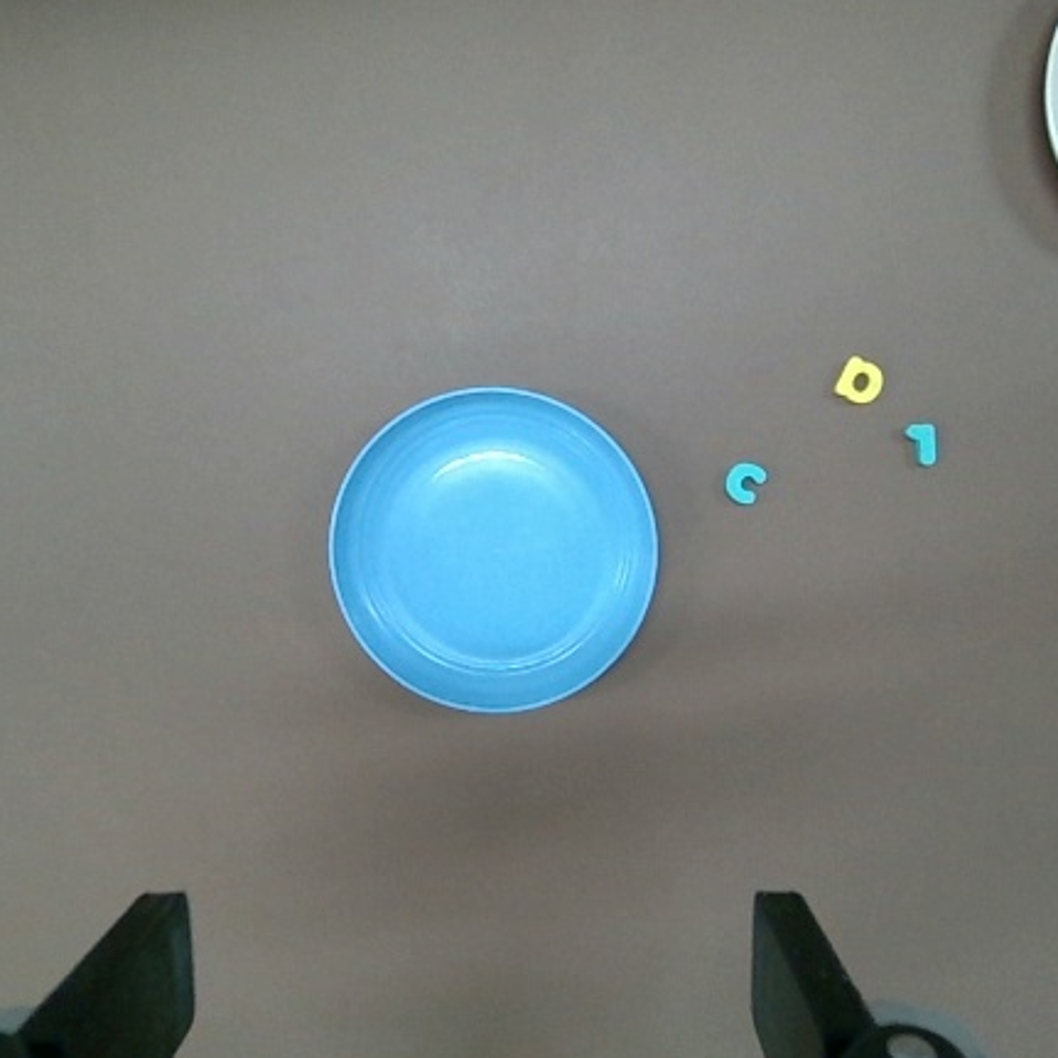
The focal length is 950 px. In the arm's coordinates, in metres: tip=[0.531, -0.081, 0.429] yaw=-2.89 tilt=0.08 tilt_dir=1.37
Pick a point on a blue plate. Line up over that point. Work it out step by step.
Blue plate: pixel (492, 519)
Where the gripper would land: (544, 540)
Gap right in the image ~ -0.032 m
Gap up in the image ~ 0.013 m
Image right, in the arm's axes = (cos(yaw), sin(yaw)) = (cos(-2.89), sin(-2.89)) = (-0.969, -0.249)
Image up, in the arm's axes = (-sin(yaw), cos(yaw)) = (0.249, -0.969)
Move = gap right * image right + gap up * image up = -0.032 * (-0.969, -0.249) + 0.013 * (0.249, -0.969) = (0.034, -0.005) m
Goal = tip + move = (0.531, -0.081) + (0.034, -0.005) = (0.565, -0.086) m
Length of the move = sqrt(0.034**2 + (-0.005)**2) = 0.034 m
Already lined up (within 0.02 m)? 0.034 >= 0.02, so no
